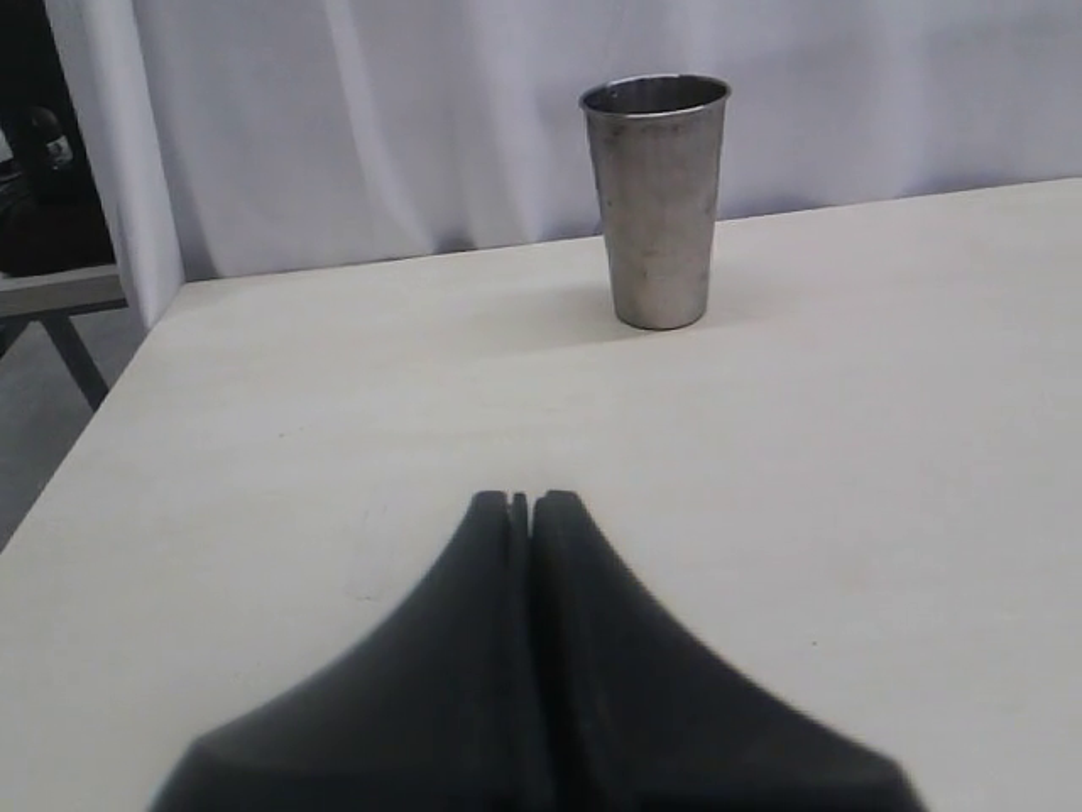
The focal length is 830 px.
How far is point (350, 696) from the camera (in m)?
0.067
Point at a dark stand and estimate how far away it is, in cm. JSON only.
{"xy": [51, 288], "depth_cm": 78.0}
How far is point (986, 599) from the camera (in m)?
0.334
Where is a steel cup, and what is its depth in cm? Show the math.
Location: (658, 193)
Edges: (655, 76), (655, 329)
Size in the image = 329 − 76 = 253 px
Real size ≈ 15.8 cm
Depth = focal length × real size ÷ size in the image = 830 × 15.8 ÷ 253 = 51.8 cm
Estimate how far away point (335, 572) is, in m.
0.389
